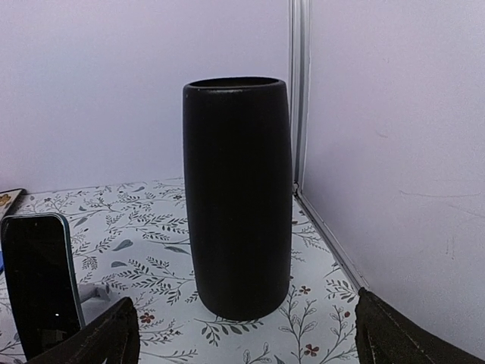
The black cylinder located at [239, 197] less wide than 0.04 meters?

No.

If I'm looking through this camera, how far away is the black cylinder located at [239, 197]? Report lengths in m. Use a full sentence.

The range from the camera to the black cylinder located at [239, 197] is 0.172 meters.

Where along the depth axis is the dark phone located at [42, 282], counting from the camera? Report lengths in m. Use a full sentence.

In camera coordinates, the dark phone located at [42, 282] has a depth of 0.140 meters.

